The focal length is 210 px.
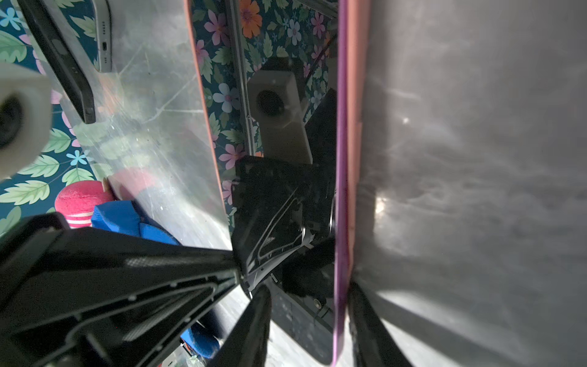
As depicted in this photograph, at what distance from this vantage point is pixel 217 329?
270 mm

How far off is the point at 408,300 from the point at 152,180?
0.25m

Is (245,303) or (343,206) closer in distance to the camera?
(343,206)

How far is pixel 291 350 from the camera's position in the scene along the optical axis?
0.16 meters

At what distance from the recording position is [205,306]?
0.359 ft

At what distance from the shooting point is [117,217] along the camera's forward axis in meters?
0.28

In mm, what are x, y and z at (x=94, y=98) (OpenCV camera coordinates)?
(-253, -88, 243)

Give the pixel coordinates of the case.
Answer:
(354,127)

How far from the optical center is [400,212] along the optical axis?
2.86 inches

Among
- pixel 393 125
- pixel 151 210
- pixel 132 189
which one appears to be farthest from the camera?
pixel 132 189

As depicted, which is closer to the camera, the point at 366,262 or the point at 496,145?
the point at 496,145

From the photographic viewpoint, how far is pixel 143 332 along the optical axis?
0.10m

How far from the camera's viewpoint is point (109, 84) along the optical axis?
0.20 m

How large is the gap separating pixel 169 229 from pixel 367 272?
0.25 m

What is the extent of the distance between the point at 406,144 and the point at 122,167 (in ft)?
1.16

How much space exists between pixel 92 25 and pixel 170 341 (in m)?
0.24

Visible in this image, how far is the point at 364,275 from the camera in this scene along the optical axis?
0.09 metres

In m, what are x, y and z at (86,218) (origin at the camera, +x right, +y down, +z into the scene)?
(-0.375, 0.066, 0.347)
